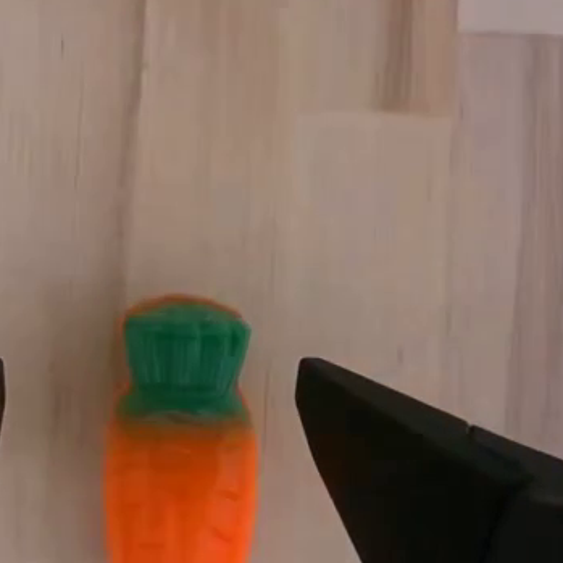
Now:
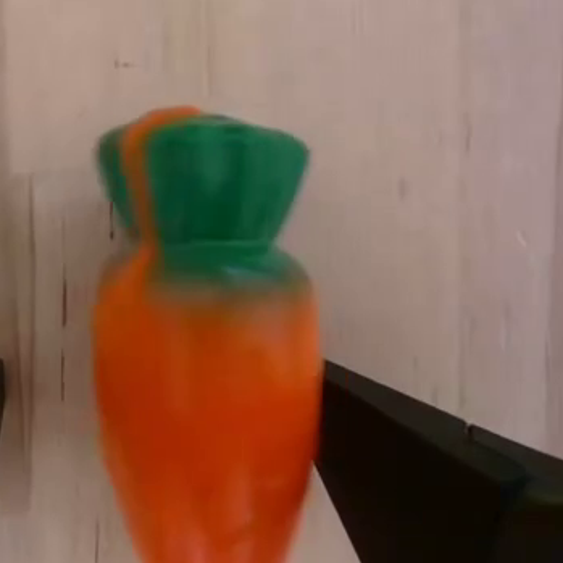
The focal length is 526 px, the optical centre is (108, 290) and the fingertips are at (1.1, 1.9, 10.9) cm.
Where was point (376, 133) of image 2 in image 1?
[384, 319]
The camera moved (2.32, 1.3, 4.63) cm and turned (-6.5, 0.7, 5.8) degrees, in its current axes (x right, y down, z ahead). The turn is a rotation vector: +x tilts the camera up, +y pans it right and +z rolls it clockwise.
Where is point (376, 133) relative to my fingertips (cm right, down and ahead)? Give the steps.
In image 1: (384, 319)
Lens distortion: small
Without the rotation = (384, 319) rotated by (6.5, -0.7, -5.8) degrees = (375, 232)
Disparity in y = 232 − 133 = 99 px
Pixels from centre = 232 − 290 = -58 px
Depth = (focal length × move down − pixels from centre × move ahead) ÷ disparity = (526 × 1.3 − (-58) × 4.63) ÷ 99 = (683.8 − (-268.54)) ÷ 99 = 952.34 ÷ 99 = 9.6 cm
Right of the camera = (x − centre x) × depth ÷ focal length = (376 − 108) × 9.6 ÷ 526 = 4.9 cm
Down from the camera = (y − centre y) × depth ÷ focal length = (133 − 290) × 9.6 ÷ 526 = -2.9 cm
Offset = (right, down, depth) − fingertips = (4.9, -2.9, 9.6) − (1.1, 1.9, 10.9) = (3.8, -4.8, -1.3) cm
Would closing now pinch that exact spot? no
